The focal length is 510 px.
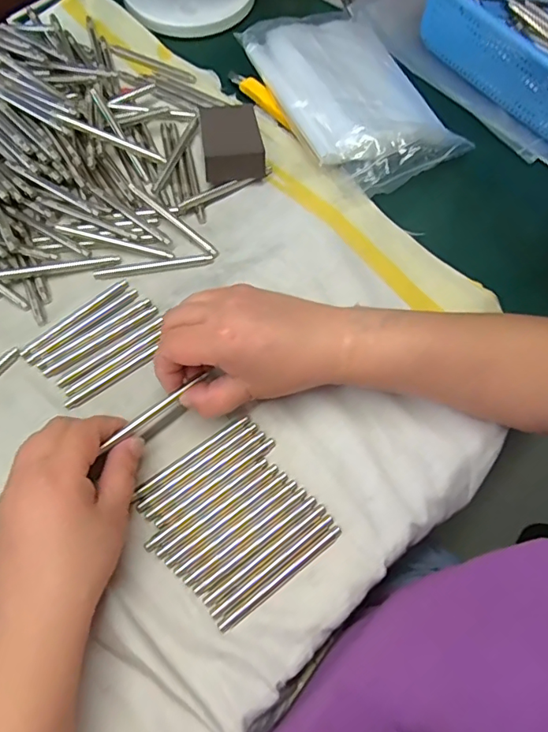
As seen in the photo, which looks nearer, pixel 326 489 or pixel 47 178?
pixel 326 489

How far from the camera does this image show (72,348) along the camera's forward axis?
38.2 centimetres

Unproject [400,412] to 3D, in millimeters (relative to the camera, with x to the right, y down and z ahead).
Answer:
(91, 33, 364)

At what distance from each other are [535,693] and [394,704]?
65 mm

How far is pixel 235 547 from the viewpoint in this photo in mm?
328

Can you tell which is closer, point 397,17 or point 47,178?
point 47,178

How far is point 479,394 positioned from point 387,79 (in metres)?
0.315

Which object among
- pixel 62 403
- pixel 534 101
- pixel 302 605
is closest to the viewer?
pixel 302 605

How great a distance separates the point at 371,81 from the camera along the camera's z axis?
456 mm

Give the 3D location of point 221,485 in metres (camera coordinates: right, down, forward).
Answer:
(-0.035, 0.080, 0.343)

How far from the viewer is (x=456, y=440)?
35.8cm

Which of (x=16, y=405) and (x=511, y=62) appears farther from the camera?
(x=511, y=62)

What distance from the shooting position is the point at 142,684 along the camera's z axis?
0.976 ft

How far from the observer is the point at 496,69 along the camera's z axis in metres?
0.461

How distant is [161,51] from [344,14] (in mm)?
191

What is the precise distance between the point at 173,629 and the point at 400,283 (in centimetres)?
29.4

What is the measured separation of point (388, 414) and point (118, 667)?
0.761ft

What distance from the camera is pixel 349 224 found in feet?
1.391

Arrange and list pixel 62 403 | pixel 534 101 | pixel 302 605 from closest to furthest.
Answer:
pixel 302 605 < pixel 62 403 < pixel 534 101

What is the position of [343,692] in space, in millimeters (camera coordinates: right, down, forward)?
(37, 172, 270)

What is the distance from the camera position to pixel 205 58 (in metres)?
0.503

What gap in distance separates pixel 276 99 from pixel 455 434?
335 mm

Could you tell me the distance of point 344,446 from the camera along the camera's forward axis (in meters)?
0.354
